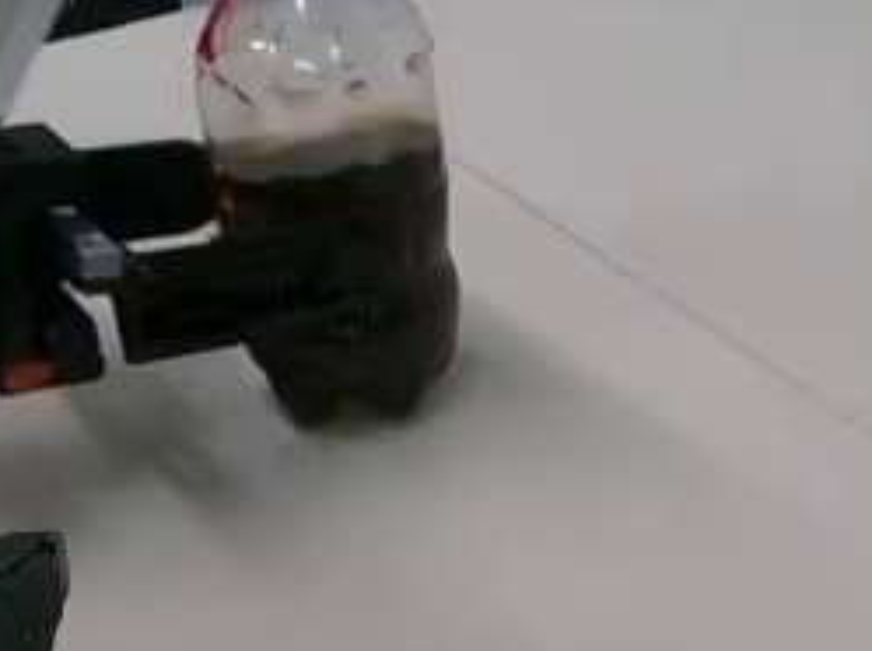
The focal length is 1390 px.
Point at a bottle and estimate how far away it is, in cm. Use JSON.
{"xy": [316, 85], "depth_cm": 33.6}
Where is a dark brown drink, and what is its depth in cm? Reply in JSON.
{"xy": [372, 337], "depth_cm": 36.8}
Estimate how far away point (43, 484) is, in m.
0.382
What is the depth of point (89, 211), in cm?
33.8
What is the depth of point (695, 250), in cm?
46.6
